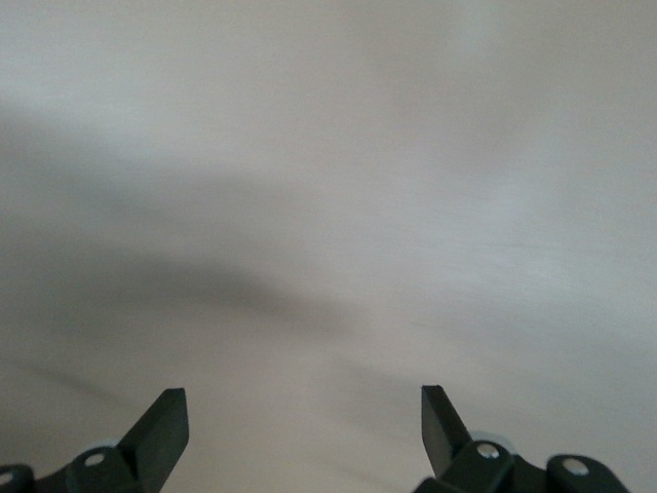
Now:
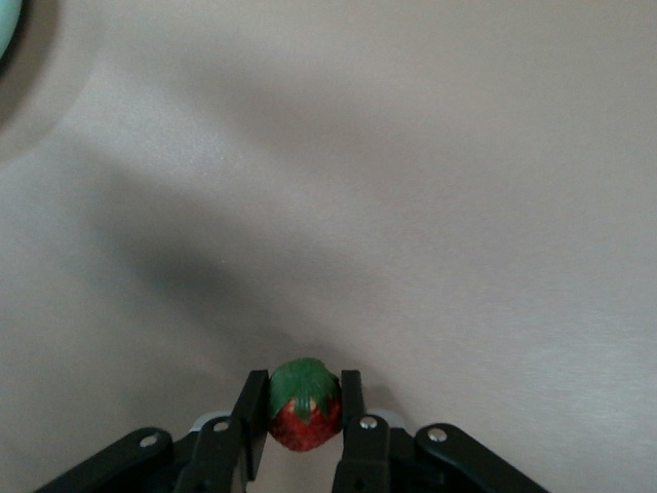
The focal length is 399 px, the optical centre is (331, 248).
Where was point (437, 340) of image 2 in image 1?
[19, 280]
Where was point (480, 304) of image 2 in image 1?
[40, 252]
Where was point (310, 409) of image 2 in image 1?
out of view
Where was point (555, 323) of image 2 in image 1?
[87, 254]
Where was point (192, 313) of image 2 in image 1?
out of view
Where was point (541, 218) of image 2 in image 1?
[67, 188]
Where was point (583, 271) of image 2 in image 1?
[98, 219]
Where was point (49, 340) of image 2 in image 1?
out of view
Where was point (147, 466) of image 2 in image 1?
on the gripper
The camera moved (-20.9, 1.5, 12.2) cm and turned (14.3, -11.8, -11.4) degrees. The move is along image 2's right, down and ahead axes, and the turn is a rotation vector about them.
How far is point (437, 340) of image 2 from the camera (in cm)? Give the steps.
In image 1: (19, 280)
Lens distortion: small
With the camera's turn undone = (19, 280) rotated by (-14.3, 11.8, 11.4) degrees = (118, 323)
Disparity in x = 118 - 437 = -319 px
Pixels from centre = 118 - 331 = -213 px
Depth = (focal length * move right - pixels from centre * move ahead) / disparity = (399 * (-20.9) - (-213) * 12.2) / (-319) = (-8339.1 - (-2598.6)) / (-319) = -5740.5 / (-319) = 18.0 cm
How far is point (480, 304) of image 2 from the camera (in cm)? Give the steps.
In image 1: (40, 252)
Lens distortion: small
With the camera's turn undone = (40, 252) rotated by (-14.3, 11.8, 11.4) degrees = (142, 302)
Disparity in x = 142 - 480 = -338 px
Pixels from centre = 142 - 331 = -189 px
Depth = (focal length * move right - pixels from centre * move ahead) / disparity = (399 * (-20.9) - (-189) * 12.2) / (-338) = (-8339.1 - (-2305.8)) / (-338) = -6033.3 / (-338) = 17.9 cm
